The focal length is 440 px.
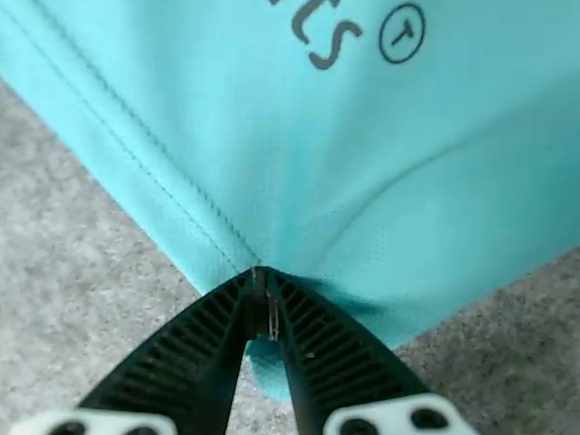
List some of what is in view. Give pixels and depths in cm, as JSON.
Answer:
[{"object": "turquoise shirt", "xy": [374, 155], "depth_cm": 11.6}]

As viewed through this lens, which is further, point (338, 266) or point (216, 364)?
point (338, 266)

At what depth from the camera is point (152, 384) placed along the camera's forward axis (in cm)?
8.5

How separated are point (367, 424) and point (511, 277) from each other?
0.244ft

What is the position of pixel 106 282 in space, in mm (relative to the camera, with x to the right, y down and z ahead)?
(-55, 19, 134)

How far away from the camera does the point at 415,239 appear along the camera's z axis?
0.402 feet

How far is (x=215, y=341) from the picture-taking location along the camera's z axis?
9.7 centimetres

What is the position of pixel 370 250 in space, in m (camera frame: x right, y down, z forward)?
(0.022, 0.009, 0.124)

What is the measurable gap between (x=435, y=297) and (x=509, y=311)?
0.081ft

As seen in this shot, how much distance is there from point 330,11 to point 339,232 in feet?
0.18

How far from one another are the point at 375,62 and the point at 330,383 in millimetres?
73

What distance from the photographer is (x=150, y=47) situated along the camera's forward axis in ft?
0.35

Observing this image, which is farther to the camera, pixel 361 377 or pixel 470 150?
pixel 470 150

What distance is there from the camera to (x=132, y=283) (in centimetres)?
13.4

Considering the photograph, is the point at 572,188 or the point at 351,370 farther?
the point at 572,188

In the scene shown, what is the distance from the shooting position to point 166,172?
0.12m

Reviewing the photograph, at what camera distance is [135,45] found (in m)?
0.11

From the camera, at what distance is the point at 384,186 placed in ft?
0.39
